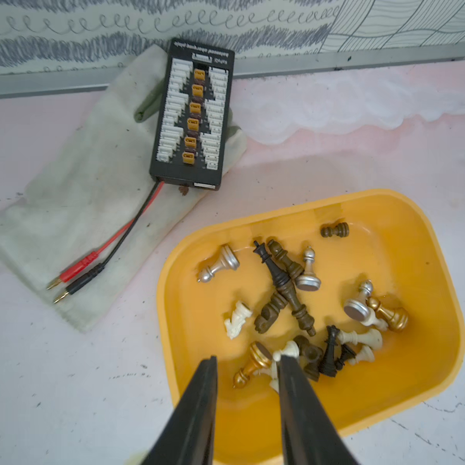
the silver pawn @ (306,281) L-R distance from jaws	2.2 inches right
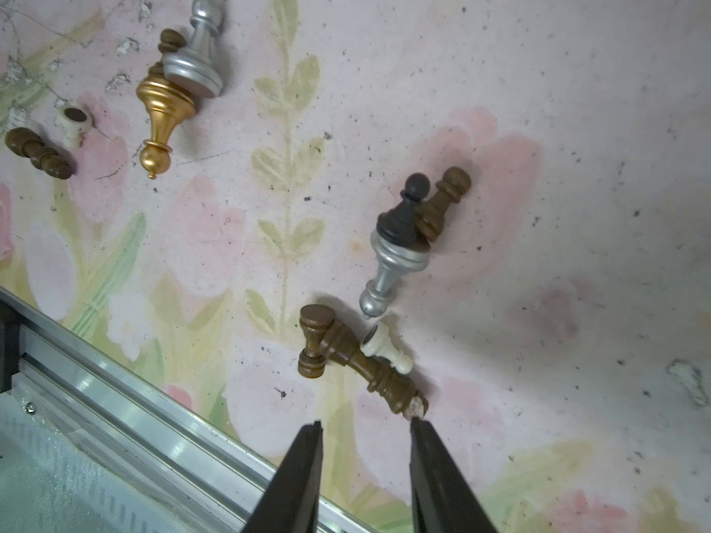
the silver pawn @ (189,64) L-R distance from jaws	3.0 inches left
